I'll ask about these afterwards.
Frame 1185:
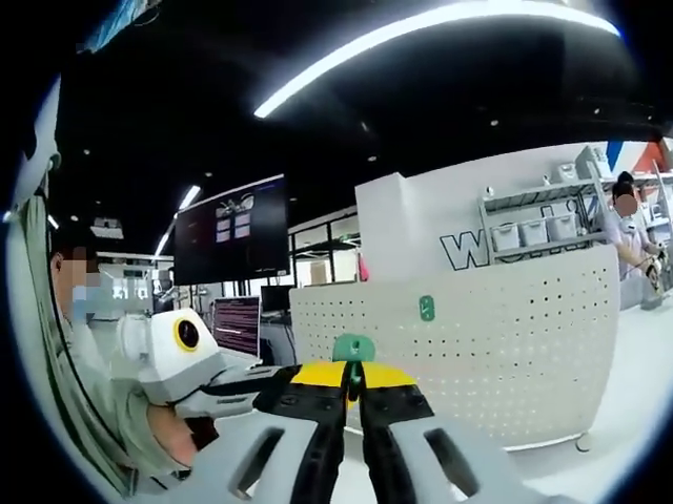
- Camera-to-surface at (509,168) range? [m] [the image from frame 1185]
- 2.12 meters.
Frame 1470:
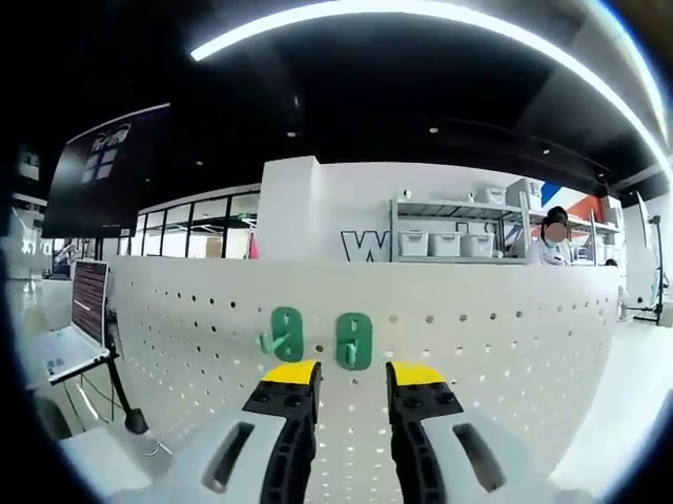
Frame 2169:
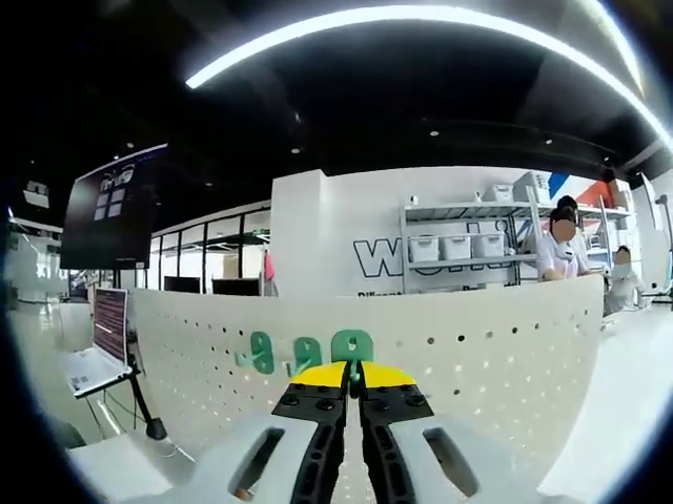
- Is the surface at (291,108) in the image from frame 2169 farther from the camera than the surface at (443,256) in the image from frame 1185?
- No.
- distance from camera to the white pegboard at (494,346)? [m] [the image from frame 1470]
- 0.13 meters.
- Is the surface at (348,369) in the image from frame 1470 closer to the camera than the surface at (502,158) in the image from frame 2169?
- Yes.
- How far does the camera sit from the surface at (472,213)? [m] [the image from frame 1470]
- 2.29 meters.
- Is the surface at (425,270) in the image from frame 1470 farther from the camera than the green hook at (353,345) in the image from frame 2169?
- Yes.
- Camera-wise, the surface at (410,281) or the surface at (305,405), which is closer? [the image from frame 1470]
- The surface at (305,405).
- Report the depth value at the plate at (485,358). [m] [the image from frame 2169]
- 0.15 meters.
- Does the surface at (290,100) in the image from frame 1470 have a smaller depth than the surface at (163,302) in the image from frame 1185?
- Yes.
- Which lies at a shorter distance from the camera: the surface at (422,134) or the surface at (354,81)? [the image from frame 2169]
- The surface at (354,81).
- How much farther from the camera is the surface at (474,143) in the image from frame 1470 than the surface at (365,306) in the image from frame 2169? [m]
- 2.04 meters.
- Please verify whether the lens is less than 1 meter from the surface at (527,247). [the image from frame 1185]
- No.
